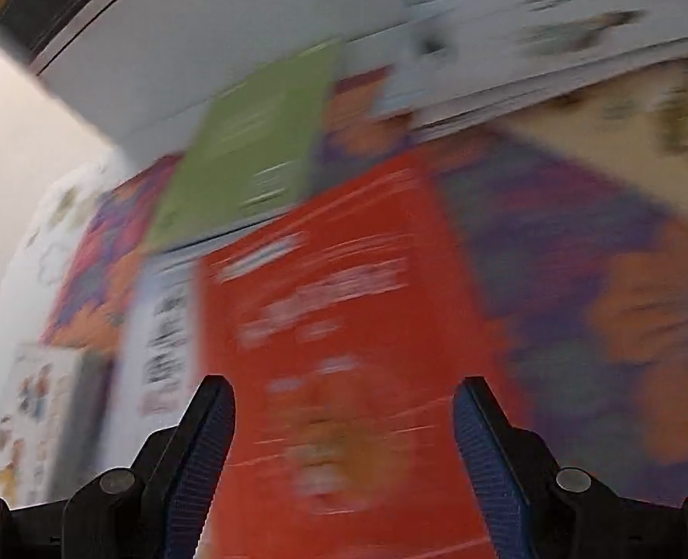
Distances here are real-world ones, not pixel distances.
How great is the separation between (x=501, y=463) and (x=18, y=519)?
0.095 m

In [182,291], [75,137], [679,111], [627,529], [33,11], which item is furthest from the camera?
[75,137]

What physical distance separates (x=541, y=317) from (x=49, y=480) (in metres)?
0.360

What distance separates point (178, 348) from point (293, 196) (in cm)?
13.5

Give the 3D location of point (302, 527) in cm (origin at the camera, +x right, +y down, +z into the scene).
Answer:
(-2.0, 12.3, 21.4)

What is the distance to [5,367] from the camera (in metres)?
0.547

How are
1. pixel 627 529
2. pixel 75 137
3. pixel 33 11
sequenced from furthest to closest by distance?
pixel 75 137
pixel 33 11
pixel 627 529

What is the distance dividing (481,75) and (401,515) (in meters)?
0.264

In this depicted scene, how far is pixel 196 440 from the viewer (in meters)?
0.097

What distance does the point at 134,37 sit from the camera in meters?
0.426

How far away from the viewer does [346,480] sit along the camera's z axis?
0.213 metres

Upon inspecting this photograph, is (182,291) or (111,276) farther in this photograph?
(111,276)

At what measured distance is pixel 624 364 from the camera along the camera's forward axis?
0.176 m

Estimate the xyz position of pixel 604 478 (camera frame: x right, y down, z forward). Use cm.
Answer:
(10.4, 8.1, 16.0)

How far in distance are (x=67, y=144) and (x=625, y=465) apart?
192.6 centimetres

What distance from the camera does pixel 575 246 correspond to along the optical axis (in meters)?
0.214

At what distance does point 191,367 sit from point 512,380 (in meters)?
0.208

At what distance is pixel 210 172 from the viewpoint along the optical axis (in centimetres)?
41.7

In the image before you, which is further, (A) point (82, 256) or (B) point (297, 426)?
(A) point (82, 256)

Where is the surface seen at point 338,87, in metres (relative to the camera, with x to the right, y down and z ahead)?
(-0.004, -0.164, 0.386)

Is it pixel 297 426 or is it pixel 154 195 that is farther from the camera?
pixel 154 195

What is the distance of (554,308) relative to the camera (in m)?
0.207

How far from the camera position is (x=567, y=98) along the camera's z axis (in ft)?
0.810
